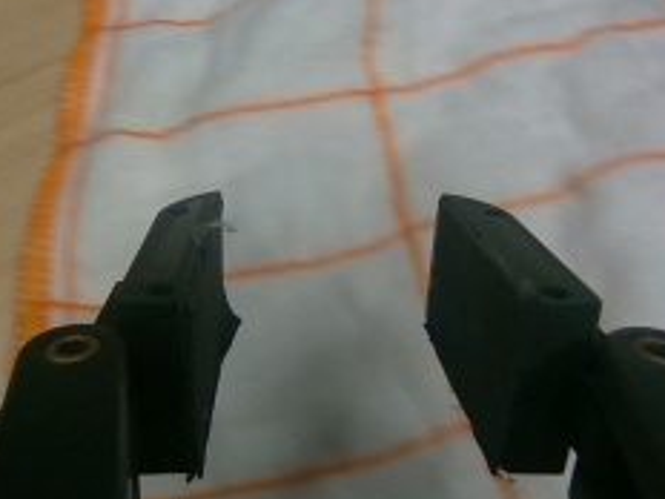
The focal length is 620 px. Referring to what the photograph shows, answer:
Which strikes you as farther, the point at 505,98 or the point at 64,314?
the point at 505,98

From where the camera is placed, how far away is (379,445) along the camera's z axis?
128 mm

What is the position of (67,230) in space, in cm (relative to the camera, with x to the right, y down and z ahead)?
(-6.6, -0.5, 14.8)

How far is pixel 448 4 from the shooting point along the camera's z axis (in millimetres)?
186

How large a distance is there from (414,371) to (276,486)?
0.121ft

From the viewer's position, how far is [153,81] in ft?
0.56

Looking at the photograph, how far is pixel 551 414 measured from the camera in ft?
0.25

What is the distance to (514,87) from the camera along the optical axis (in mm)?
172

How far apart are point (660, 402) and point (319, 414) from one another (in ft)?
0.25

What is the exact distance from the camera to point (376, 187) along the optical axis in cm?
15.6

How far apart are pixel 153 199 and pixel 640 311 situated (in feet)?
0.38

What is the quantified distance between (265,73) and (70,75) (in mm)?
57

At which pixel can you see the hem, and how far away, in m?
[47,199], 0.152 m

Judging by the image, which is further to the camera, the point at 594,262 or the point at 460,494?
the point at 594,262

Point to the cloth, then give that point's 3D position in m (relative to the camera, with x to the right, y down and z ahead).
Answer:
[554, 98], at (0.059, -0.040, 0.170)

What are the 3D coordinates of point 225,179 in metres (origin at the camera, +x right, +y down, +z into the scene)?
(-0.028, -0.018, 0.156)

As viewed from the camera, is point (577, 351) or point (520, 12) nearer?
point (577, 351)

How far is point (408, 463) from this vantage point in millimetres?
126

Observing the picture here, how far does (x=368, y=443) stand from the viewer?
12.8 cm
